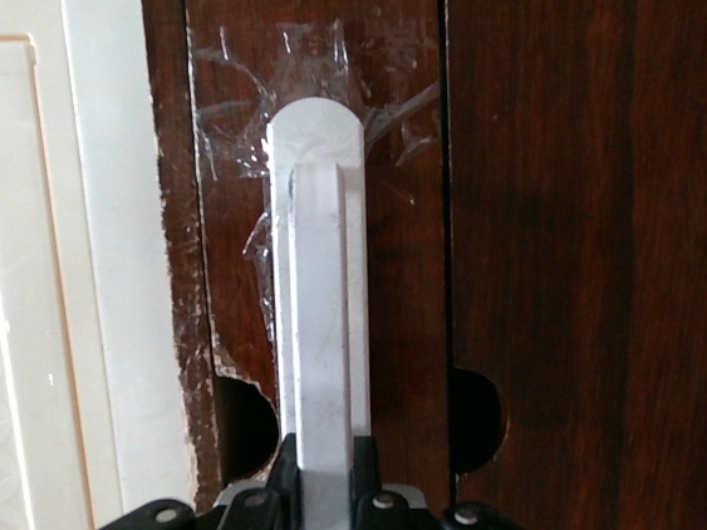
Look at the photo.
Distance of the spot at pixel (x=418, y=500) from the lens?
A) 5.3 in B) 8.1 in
A

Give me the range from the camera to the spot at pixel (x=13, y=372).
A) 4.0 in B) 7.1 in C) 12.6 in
B

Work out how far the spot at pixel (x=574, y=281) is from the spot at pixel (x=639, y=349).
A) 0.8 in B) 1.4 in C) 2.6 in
B

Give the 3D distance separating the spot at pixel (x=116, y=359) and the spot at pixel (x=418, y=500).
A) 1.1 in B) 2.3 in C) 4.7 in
C

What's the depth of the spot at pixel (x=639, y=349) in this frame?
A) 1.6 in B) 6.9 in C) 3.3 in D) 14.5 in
B

